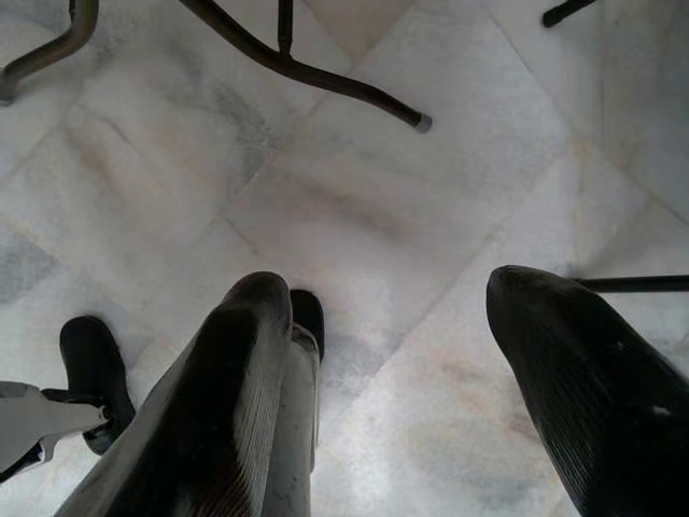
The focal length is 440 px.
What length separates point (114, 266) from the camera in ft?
2.051

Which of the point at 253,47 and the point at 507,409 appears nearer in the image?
the point at 253,47

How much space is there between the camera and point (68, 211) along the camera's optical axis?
62.8 centimetres

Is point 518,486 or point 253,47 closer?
point 253,47

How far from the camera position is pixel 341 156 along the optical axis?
64.3 cm

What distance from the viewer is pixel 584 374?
64mm

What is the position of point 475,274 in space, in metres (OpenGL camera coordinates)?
(0.192, -0.030, -0.639)

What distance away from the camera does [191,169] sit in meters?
0.636

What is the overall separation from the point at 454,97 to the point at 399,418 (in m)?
0.483

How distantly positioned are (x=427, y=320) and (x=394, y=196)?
188 mm

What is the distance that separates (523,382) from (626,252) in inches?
27.01

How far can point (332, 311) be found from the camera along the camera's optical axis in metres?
0.629

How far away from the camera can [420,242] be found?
63.9cm

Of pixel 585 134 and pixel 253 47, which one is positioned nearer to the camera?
pixel 253 47

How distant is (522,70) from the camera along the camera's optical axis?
0.663 meters

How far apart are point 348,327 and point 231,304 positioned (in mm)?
558

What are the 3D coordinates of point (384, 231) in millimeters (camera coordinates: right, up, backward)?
(58, 33, -639)

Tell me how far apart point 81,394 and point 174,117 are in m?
0.401

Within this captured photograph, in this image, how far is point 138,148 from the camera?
0.636 metres

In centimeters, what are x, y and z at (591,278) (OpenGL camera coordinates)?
(36.9, -3.7, -64.7)

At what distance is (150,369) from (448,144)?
546mm
